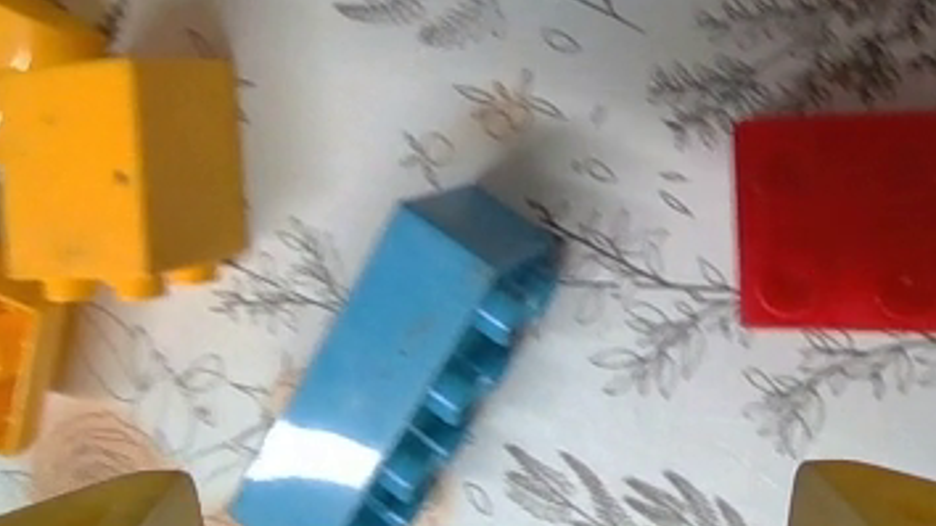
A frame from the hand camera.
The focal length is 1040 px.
Input: If a tool sits on the left side of the orange lego near (x=120, y=149) in the camera's view and pushes it sideways, will the orange lego near (x=120, y=149) move away from the gripper?
Output: No
Input: Sweeping the orange lego near (x=120, y=149) farther from the blue brick near (x=461, y=273): fingers go on which side of the orange lego near (x=120, y=149), left or right, in the camera view?
Output: Right
